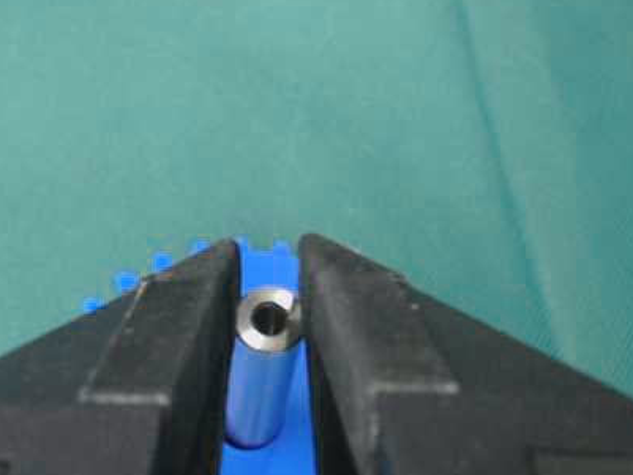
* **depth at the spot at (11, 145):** 26 centimetres
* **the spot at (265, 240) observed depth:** 26 centimetres
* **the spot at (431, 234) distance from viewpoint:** 26 centimetres
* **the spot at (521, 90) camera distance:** 28 centimetres
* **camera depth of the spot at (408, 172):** 27 centimetres
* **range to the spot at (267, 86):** 28 centimetres
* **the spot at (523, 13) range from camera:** 30 centimetres
